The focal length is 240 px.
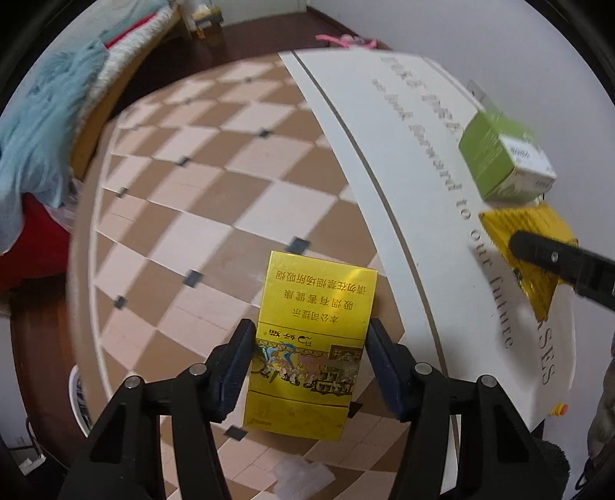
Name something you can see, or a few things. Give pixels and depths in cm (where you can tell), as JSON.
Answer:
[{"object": "white crumpled scrap", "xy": [303, 477]}, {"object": "packet", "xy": [511, 223]}, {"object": "yellow cigarette box", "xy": [313, 307], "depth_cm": 11.2}, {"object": "table", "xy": [184, 239], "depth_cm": 17.9}]

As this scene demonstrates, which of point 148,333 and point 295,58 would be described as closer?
point 148,333

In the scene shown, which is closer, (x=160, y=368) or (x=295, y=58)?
(x=160, y=368)

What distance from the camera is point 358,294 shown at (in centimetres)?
11.3

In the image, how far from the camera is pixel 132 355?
152mm

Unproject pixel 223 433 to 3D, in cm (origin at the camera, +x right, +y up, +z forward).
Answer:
(-6.6, -13.3, 13.7)

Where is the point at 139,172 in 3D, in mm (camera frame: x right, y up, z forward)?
(-194, 102, 202)

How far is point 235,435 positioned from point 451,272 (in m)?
0.215

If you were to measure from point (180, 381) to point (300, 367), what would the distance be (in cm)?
6.0

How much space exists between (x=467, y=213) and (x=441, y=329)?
112 millimetres

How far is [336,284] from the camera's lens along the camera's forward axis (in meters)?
0.114

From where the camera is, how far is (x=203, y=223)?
0.598 feet

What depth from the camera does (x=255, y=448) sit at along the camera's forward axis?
0.134m

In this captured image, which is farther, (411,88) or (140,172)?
(411,88)

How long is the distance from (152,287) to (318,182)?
170 mm

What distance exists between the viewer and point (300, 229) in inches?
7.08

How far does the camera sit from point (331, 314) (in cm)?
11.1

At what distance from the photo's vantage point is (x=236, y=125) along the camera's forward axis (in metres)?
0.213
